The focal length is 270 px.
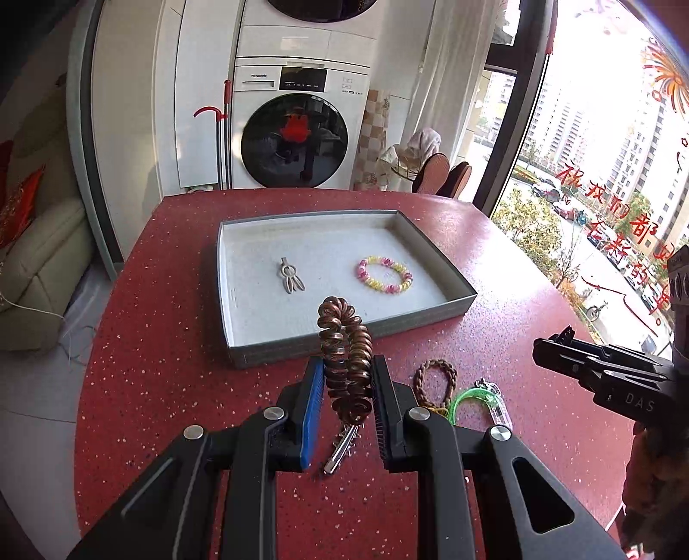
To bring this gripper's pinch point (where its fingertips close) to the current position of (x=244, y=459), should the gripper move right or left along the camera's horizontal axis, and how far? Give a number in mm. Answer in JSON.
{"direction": "left", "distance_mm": 27}

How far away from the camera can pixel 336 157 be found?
1.164 m

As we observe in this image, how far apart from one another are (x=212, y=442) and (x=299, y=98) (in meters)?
1.223

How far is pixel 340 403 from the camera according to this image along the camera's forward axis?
0.114 m

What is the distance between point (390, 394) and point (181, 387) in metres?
0.209

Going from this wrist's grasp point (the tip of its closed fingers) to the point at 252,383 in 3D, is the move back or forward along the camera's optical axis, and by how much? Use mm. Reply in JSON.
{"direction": "forward", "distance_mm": 91}

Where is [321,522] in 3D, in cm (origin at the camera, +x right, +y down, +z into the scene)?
(-2.0, 17.1, 14.5)

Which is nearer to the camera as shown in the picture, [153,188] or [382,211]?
[382,211]

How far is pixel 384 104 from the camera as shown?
1.081 metres

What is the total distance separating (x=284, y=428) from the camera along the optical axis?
0.251 ft

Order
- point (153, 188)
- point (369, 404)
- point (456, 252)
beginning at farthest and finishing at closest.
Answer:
point (153, 188) → point (456, 252) → point (369, 404)

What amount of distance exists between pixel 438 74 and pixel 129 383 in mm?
1416

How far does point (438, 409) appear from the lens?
21.9 cm

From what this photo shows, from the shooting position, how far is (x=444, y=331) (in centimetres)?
30.5

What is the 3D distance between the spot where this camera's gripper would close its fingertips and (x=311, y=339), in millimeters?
108

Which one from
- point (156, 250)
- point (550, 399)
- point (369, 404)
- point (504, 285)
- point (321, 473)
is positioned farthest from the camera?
point (504, 285)

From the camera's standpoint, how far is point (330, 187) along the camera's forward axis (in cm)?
128.8

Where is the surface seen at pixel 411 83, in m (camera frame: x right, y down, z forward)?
(0.346, -1.143, 1.075)

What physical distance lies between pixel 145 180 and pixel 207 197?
54.5 cm

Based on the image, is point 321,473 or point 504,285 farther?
point 504,285

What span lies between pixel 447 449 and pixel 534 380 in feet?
0.991

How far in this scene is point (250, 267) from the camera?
0.323m

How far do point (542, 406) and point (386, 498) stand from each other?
0.726 feet

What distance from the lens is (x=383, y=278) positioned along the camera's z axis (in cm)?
34.6

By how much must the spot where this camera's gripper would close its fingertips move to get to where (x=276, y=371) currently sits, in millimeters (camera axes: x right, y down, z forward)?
(-66, 37, 104)

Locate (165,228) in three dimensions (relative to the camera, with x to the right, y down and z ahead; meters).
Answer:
(-0.309, -0.112, 0.364)

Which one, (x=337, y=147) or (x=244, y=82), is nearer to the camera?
(x=244, y=82)
